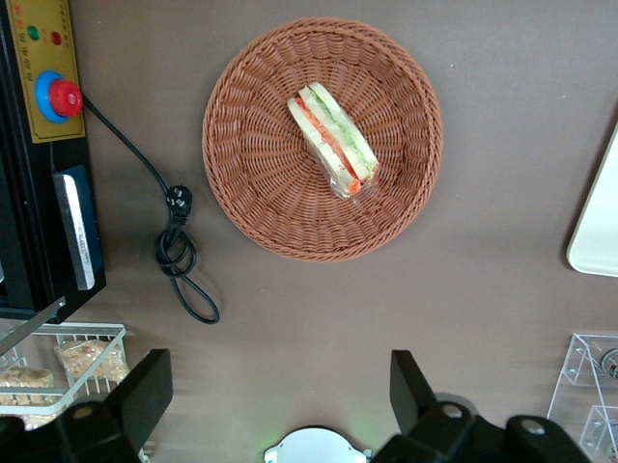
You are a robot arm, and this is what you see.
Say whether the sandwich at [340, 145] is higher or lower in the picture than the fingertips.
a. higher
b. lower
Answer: a.
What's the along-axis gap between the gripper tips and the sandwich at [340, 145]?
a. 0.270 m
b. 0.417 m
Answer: a.
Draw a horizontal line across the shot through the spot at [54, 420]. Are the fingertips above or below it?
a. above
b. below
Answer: a.
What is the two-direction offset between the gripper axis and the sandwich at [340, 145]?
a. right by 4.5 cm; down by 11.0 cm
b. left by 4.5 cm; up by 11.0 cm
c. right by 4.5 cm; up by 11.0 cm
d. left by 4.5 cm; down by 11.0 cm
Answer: c.
